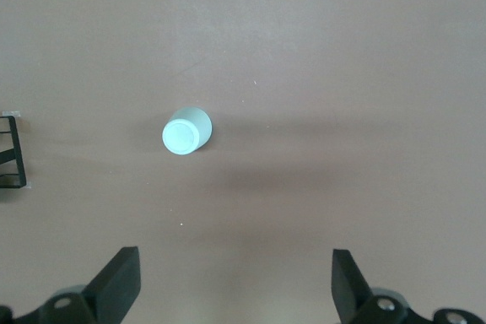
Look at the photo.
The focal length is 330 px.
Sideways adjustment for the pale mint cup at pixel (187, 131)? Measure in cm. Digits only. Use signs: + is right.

-10

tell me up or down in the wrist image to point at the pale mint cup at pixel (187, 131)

up

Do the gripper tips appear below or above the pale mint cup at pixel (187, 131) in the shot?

below

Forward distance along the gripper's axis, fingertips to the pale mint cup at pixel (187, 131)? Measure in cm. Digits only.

33

